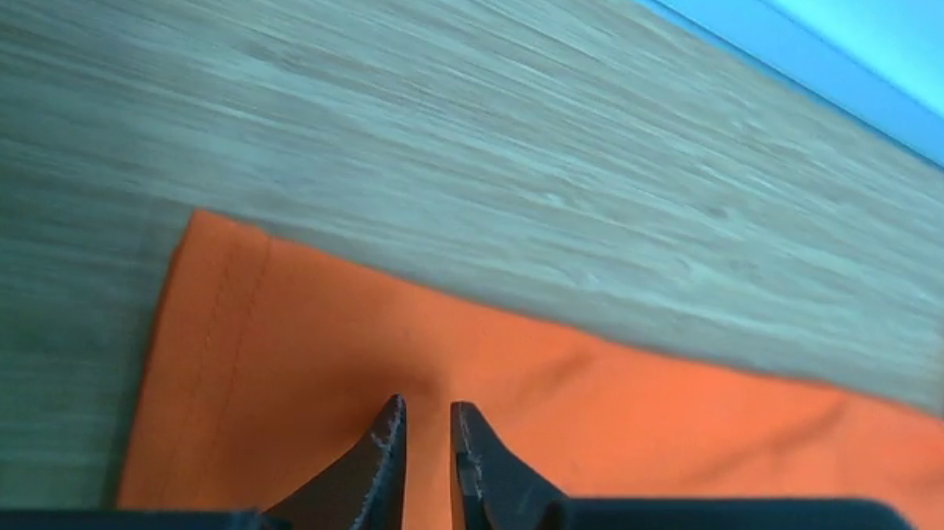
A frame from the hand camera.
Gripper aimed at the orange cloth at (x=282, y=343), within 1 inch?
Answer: nope
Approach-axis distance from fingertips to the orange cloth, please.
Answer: about 0.3 inches
